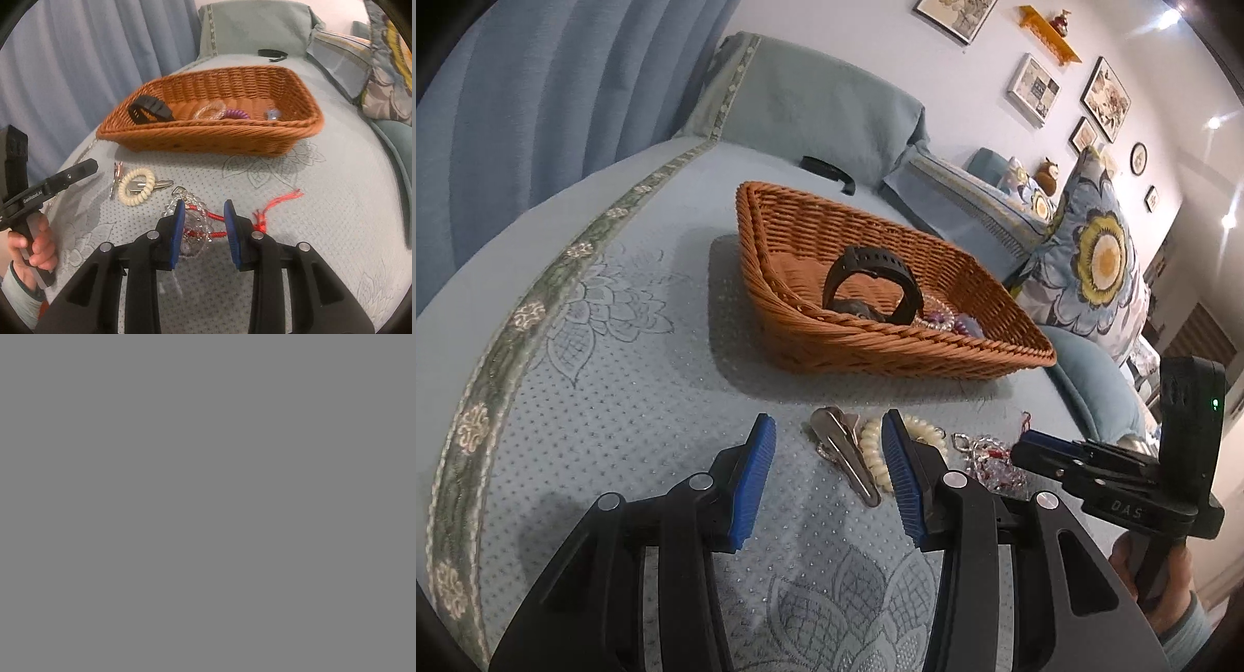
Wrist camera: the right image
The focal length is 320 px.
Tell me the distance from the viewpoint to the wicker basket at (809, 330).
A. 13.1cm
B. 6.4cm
A
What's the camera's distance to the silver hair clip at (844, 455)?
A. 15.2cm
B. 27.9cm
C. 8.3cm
A
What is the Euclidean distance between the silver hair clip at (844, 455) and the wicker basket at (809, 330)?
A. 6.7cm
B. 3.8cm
A
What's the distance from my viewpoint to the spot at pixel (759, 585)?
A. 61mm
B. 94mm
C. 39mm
B
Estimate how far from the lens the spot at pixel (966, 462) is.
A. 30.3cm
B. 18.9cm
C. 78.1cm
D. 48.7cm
B
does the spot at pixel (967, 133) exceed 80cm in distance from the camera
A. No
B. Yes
B
